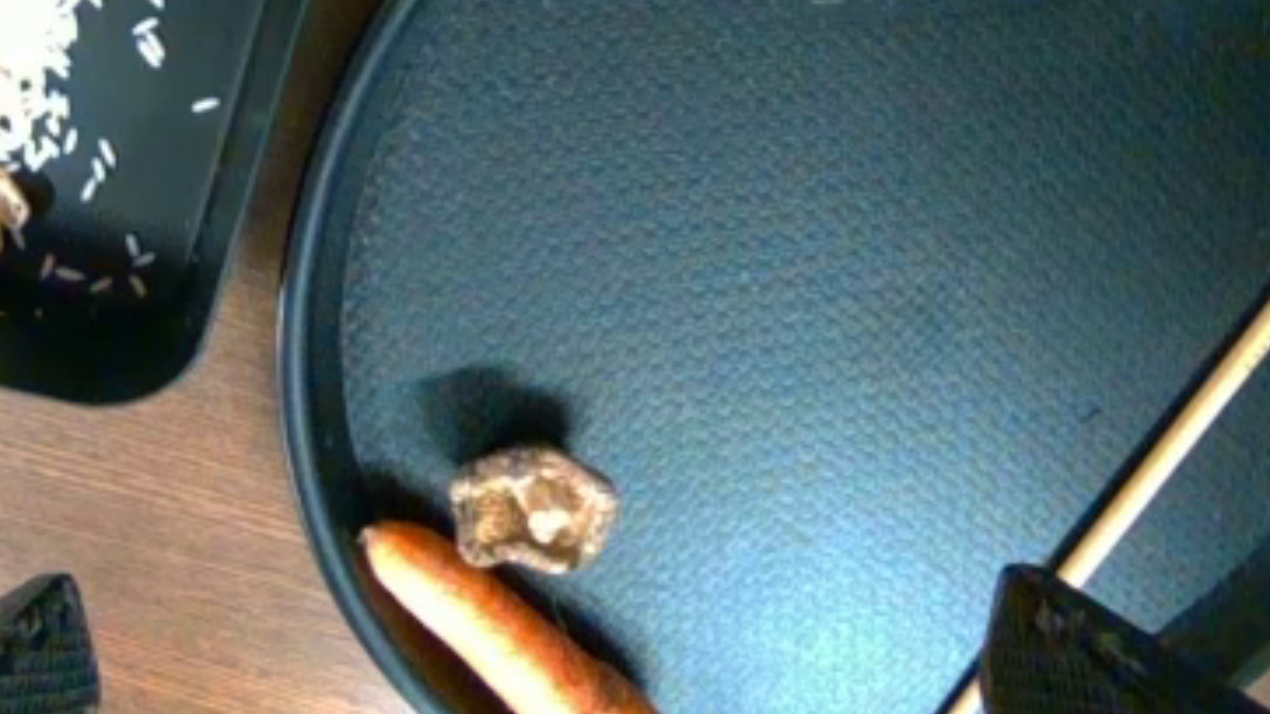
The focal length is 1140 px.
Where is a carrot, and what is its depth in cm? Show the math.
Pixel: (582, 705)
Opposite edges: (497, 694), (563, 631)
Size in pixels = √((563 − 497)² + (694 − 631)²) = 91 px
Physical size ≈ 2.6 cm
Depth = focal length × physical size ÷ size in pixels = 1140 × 2.6 ÷ 91 = 32.6 cm
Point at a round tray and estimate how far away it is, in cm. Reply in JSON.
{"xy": [914, 40], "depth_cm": 30.4}
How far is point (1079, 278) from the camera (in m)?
0.337
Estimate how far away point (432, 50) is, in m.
0.285
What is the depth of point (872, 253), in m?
0.324
